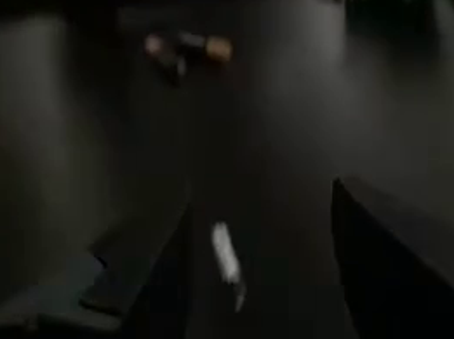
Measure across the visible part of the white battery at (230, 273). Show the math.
Physical span ≈ 4.3 cm
Endpoints: (217, 223), (241, 310)
Span in the image = √((241 − 217)² + (310 − 223)²) = 90 px
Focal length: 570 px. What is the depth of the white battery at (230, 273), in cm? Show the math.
Distance from the camera = focal length × physical span ÷ span in the image = 570 × 4.3 ÷ 90 = 27.2 cm
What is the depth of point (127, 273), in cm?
6.7
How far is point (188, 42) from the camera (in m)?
0.45
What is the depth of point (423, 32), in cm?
47.8
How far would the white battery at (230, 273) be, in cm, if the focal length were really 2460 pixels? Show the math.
Distance from the camera = focal length × physical span ÷ span in the image = 2460 × 4.3 ÷ 90 = 117.5 cm
